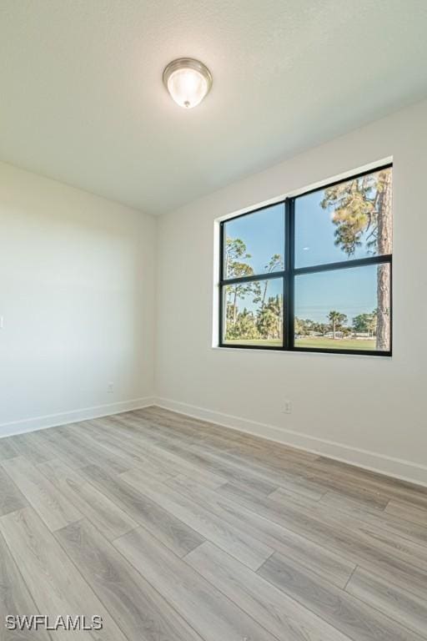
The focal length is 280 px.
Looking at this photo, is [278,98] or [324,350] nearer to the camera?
[278,98]

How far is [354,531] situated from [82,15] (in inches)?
126

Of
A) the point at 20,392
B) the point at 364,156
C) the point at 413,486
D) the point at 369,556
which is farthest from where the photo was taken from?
the point at 20,392

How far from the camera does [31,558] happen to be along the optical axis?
4.40 ft

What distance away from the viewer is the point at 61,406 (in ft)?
10.8

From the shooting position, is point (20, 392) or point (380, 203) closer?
point (380, 203)

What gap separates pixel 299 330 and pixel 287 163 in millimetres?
1684

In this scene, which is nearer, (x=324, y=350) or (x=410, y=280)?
(x=410, y=280)

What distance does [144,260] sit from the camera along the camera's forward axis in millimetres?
4176

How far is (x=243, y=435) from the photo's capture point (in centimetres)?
299

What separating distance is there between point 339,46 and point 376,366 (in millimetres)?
2161

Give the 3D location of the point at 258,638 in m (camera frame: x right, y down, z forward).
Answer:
(0.16, 1.11, 1.00)

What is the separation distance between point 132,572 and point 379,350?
2218mm

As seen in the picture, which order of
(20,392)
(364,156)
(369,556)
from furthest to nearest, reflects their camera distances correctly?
1. (20,392)
2. (364,156)
3. (369,556)

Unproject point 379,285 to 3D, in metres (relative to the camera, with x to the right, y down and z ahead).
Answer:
(1.39, -0.30, 2.38)

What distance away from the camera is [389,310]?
231 centimetres

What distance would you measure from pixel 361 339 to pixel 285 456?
121cm

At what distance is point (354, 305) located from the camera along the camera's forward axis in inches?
99.2

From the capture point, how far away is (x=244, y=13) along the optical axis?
155cm

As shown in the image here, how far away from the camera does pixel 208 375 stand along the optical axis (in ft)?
11.5

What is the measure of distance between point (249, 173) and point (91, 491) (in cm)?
325

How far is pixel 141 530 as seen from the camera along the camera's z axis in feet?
5.05

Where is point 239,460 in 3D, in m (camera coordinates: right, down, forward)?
(0.22, 1.18, 2.40)
